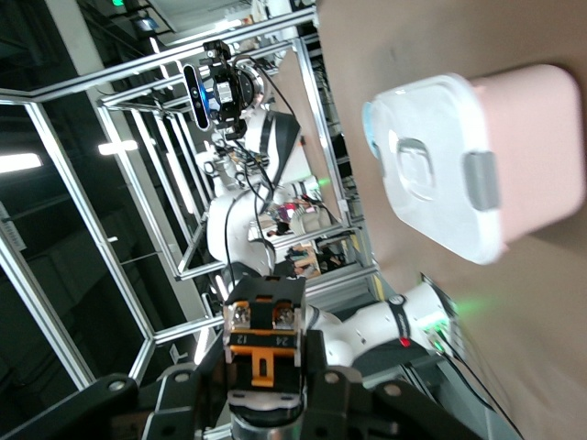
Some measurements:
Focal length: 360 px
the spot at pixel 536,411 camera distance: 71.2 centimeters
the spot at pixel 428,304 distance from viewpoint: 101.2 centimeters
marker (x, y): Can't see any marker
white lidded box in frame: Yes
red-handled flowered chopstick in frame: No
